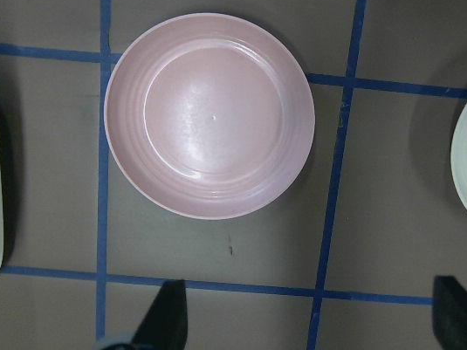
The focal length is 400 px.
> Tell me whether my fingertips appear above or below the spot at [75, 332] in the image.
above
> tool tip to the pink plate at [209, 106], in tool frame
left 3.2 inches; up 2.6 inches; forward 10.3 inches
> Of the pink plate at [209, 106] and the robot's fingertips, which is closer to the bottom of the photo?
the robot's fingertips
